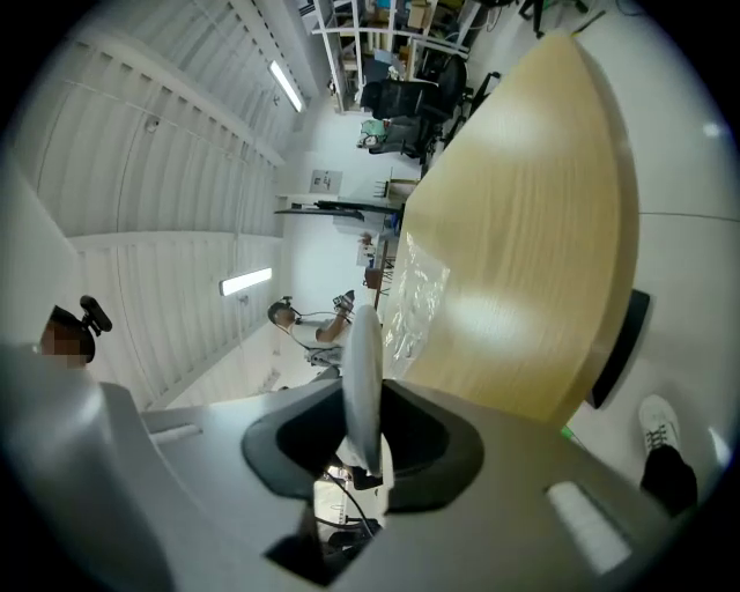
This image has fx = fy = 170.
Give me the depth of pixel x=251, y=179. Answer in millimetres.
about 2207 millimetres
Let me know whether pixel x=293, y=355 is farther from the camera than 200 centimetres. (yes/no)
yes
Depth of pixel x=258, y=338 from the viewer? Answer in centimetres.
about 337.4 centimetres
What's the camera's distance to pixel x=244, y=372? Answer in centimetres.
about 279.1 centimetres
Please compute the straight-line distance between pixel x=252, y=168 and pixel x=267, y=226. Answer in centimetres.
about 113.7 centimetres
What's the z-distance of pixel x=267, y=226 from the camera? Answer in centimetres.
about 302.3 centimetres
